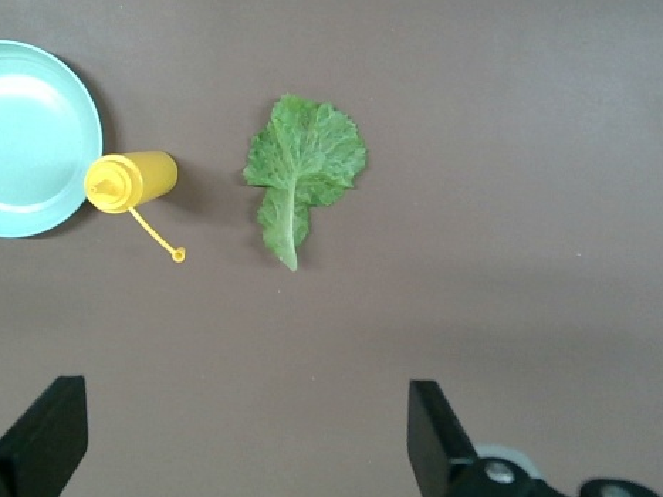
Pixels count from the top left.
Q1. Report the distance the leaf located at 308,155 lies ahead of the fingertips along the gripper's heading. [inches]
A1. 15.6 in

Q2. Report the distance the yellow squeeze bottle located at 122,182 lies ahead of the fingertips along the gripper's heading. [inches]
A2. 10.5 in

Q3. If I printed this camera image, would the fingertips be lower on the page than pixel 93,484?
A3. no

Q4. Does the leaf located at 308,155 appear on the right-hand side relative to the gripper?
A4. yes

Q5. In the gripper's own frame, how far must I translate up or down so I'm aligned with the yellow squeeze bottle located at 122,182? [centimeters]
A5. up 3.7 cm

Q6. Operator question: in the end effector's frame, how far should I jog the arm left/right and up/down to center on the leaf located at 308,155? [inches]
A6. right 1.4 in and up 2.0 in

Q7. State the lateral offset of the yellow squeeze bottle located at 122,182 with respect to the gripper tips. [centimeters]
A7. left 11.5 cm

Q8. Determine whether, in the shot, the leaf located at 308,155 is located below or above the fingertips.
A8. above

